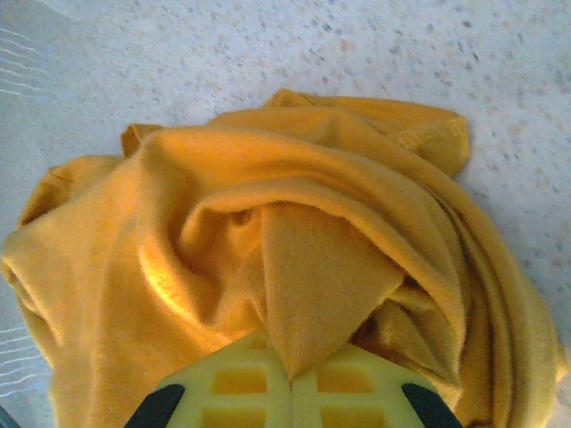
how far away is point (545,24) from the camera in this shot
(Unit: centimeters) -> 11.5
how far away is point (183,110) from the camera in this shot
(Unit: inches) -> 9.5
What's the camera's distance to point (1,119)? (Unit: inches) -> 21.0
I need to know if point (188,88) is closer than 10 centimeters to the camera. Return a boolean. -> false
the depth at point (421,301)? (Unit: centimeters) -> 9.2
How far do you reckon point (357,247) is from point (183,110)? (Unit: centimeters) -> 19.3
